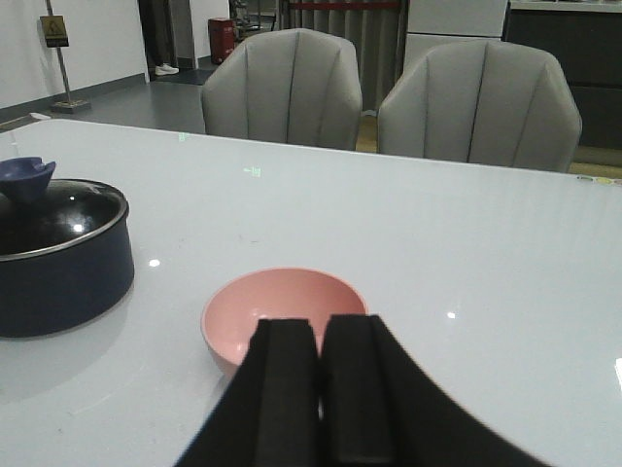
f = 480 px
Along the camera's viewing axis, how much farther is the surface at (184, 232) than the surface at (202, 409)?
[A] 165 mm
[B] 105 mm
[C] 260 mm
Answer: C
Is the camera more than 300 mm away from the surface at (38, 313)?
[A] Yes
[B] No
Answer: A
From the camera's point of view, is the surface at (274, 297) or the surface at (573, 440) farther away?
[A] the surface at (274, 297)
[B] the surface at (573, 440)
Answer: A
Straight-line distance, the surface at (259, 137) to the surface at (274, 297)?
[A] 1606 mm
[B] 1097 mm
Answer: B
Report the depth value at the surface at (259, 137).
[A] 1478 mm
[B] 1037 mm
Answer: A
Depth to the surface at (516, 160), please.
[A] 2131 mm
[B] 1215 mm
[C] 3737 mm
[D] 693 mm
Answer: B
